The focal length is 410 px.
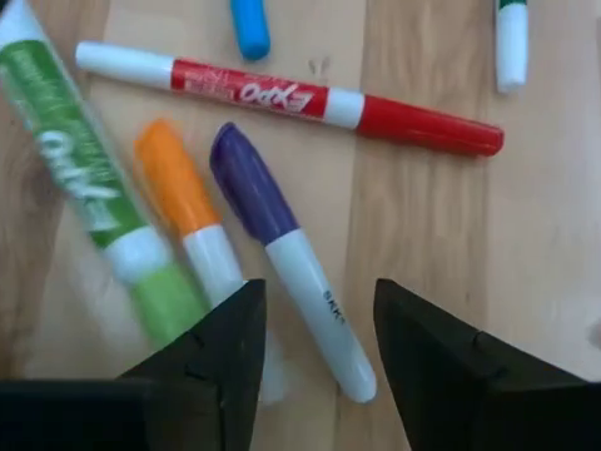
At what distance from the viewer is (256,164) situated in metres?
0.118

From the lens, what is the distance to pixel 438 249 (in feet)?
0.429

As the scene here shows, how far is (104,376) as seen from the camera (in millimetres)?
110

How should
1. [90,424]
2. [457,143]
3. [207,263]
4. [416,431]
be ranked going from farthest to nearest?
[457,143] > [207,263] > [416,431] > [90,424]

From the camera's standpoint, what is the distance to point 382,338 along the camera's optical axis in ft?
0.325

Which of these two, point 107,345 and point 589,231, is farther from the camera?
point 589,231

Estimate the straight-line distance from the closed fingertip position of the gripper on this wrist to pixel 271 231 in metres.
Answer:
0.024

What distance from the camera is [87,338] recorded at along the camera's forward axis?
111mm

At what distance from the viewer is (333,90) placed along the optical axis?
0.128 m

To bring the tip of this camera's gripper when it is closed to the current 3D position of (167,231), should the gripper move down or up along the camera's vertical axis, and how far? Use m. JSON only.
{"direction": "up", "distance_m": 0.018}

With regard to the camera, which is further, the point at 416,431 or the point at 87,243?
the point at 87,243

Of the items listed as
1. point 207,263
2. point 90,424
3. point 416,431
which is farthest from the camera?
point 207,263

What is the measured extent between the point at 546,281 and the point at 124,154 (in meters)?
0.140

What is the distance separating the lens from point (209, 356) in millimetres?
64

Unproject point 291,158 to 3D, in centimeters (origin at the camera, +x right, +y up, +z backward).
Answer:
(-0.3, 2.1, -13.0)

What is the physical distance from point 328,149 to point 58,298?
0.304ft

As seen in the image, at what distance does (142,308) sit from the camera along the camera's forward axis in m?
0.104

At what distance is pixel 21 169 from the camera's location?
0.118 m

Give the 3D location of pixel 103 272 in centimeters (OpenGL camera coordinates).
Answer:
(-5.7, -1.4, -11.6)

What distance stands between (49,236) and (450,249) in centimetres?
12.2

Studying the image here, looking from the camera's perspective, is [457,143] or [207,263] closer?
[207,263]

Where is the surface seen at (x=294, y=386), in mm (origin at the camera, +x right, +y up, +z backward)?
(-2, -46, -116)

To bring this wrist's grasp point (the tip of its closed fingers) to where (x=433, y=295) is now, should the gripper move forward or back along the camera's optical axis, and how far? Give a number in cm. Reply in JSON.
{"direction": "forward", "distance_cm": 1.8}

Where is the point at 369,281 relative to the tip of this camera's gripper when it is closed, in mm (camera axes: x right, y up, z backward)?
(15, 3, -16)

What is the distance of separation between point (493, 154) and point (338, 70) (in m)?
0.059

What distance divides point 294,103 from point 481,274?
0.080 meters

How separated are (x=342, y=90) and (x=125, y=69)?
0.068 m
